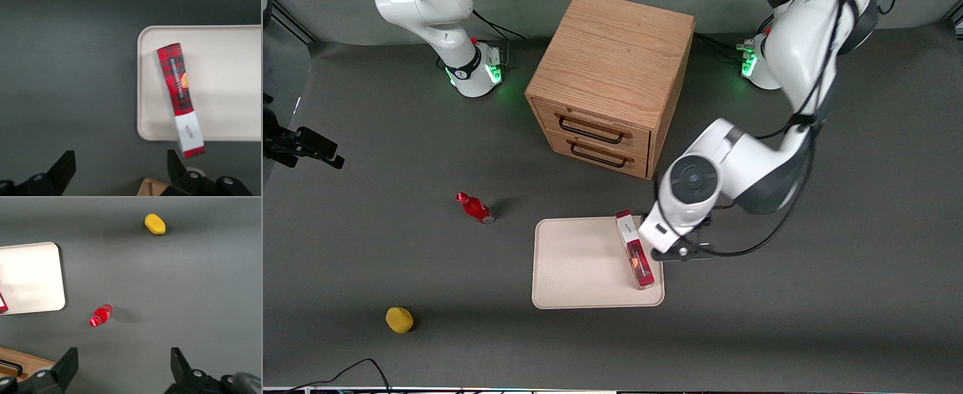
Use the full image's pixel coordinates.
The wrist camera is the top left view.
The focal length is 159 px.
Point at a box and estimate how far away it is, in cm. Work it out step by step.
Position in the image: (179, 90)
Opposite edges: (167, 45), (194, 154)
Apparent size = √((194 - 167)² + (154 - 45)²) = 112 px
Physical size ≈ 23.0 cm
Distance from the camera = focal length · physical size / apparent size = 159 · 23.0 / 112 = 32.7 cm
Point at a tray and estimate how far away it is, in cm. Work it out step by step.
Position in the image: (228, 81)
Opposite edges: (198, 25), (198, 120)
Apparent size = 120 - 25 = 95 px
Physical size ≈ 21.5 cm
Distance from the camera = focal length · physical size / apparent size = 159 · 21.5 / 95 = 36.0 cm
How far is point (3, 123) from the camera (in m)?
0.406
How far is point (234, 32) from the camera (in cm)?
34.2
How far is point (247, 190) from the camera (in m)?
0.089
